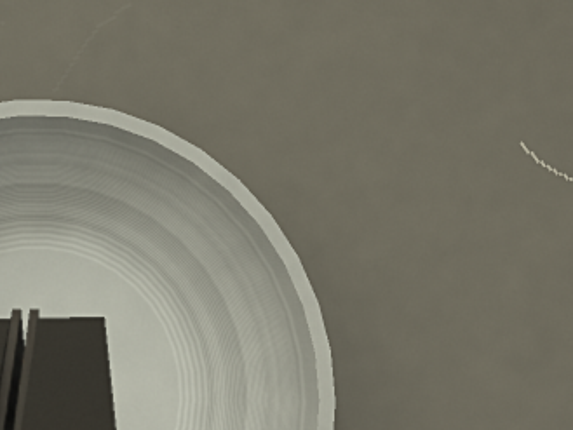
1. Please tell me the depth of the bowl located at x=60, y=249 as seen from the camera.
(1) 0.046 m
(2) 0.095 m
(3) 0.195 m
(3) 0.195 m
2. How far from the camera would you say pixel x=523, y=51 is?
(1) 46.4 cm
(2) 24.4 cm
(2) 24.4 cm
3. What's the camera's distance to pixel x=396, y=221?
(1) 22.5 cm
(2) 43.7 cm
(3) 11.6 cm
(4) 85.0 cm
(1) 22.5 cm
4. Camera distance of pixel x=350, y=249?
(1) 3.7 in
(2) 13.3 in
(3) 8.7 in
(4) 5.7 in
(3) 8.7 in
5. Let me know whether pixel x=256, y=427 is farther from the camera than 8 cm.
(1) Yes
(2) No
(1) Yes
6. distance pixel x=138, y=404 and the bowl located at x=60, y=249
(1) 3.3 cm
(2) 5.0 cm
(1) 3.3 cm
